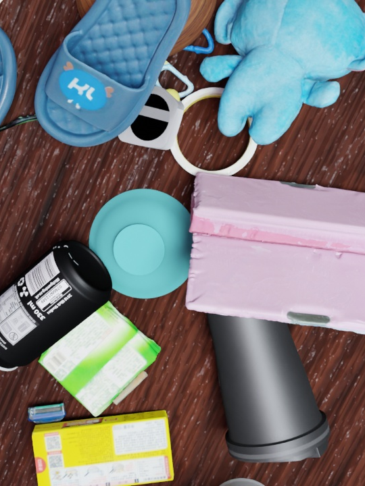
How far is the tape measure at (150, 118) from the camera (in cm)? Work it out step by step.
Edge pixels: (174, 89), (133, 145)
Physical size ≈ 7.1 cm
Size in pixels = √((174 - 133)² + (145 - 89)²) = 69 px
Focal length ≈ 620 px
Distance = focal length · physical size / size in pixels = 620 · 7.1 / 69 = 63.8 cm
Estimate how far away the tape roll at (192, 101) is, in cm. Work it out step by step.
Edge pixels: (213, 86), (213, 174)
Physical size ≈ 9.2 cm
Size in pixels = 174 - 86 = 88 px
Distance = focal length · physical size / size in pixels = 620 · 9.2 / 88 = 64.8 cm
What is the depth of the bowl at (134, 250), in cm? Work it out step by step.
Edge pixels: (140, 188), (140, 298)
Physical size ≈ 11.7 cm
Size in pixels = 298 - 188 = 110 px
Distance = focal length · physical size / size in pixels = 620 · 11.7 / 110 = 65.9 cm
